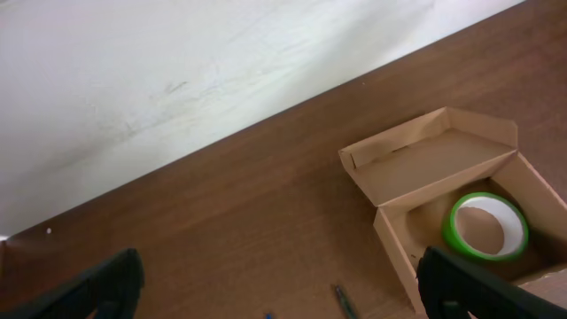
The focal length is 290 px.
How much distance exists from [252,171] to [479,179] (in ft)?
1.232

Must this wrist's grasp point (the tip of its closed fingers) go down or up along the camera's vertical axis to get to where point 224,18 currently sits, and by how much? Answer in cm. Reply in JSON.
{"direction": "up", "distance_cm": 22.6}

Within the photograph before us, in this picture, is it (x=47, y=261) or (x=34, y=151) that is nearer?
(x=34, y=151)

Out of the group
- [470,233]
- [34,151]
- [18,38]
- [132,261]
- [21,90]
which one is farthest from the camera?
[34,151]

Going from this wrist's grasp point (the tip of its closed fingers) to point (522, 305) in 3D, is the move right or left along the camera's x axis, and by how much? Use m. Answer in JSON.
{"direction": "right", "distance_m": 0.049}

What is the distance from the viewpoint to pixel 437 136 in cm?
47.5

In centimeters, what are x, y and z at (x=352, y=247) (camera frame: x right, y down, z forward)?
(10.8, 13.8, 45.4)

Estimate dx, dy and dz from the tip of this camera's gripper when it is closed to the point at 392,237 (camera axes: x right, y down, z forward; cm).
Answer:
(14.0, 6.6, 27.2)

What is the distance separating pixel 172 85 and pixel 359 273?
40.9 cm

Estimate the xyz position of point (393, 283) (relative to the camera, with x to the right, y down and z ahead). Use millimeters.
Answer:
(161, 182, 420)

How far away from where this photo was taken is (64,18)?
0.323 m

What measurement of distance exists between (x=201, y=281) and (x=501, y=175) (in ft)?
1.618

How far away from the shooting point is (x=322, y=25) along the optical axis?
0.454 meters

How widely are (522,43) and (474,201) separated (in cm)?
35.2

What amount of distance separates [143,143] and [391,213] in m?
0.447

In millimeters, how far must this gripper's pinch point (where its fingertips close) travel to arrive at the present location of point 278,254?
400

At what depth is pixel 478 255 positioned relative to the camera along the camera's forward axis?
374 mm

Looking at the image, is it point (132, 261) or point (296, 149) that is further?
point (296, 149)

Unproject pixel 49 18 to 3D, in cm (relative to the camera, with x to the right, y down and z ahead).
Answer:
(-26.2, -15.9, 31.8)

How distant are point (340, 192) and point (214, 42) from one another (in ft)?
1.019

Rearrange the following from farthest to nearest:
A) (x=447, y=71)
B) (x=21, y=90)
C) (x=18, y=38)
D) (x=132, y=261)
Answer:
(x=447, y=71), (x=21, y=90), (x=18, y=38), (x=132, y=261)

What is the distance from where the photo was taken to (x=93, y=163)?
0.529m

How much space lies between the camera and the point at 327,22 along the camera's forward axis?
45.2 centimetres

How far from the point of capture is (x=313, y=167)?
20.78 inches

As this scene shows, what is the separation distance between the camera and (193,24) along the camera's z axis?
0.380 metres

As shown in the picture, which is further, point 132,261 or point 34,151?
point 34,151

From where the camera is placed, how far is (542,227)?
14.43 inches
